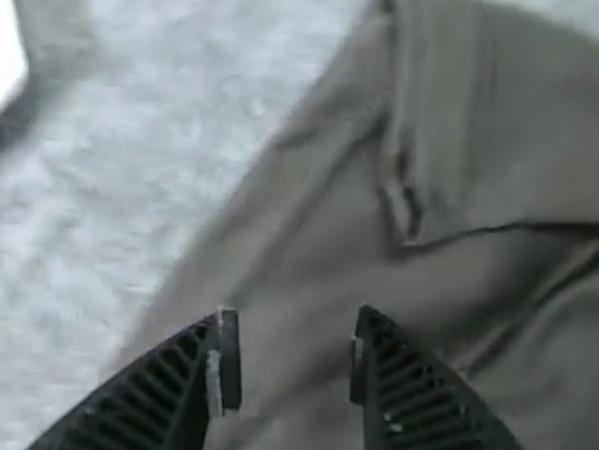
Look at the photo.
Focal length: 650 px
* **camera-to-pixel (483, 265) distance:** 16.4 cm
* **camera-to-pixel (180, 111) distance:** 15.7 cm
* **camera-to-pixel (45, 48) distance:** 15.0 cm
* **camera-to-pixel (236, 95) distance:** 15.9 cm
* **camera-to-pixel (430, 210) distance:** 16.5 cm
